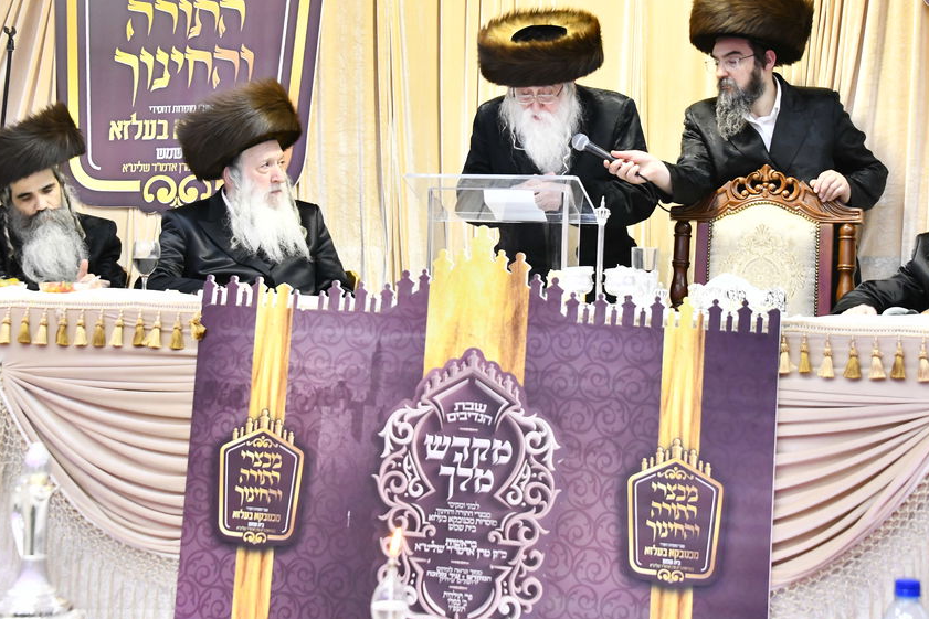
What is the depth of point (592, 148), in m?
5.37
